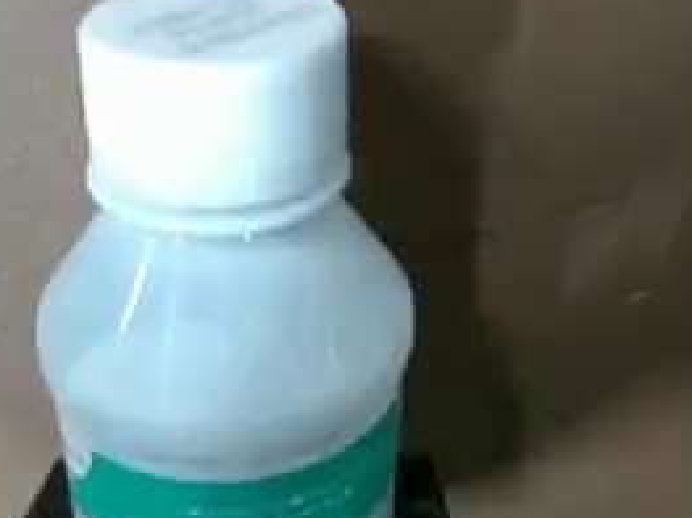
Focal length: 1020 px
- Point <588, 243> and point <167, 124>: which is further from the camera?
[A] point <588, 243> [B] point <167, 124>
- A
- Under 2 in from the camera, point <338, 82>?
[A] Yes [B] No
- B
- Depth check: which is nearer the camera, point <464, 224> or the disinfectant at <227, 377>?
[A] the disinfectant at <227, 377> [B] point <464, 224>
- A
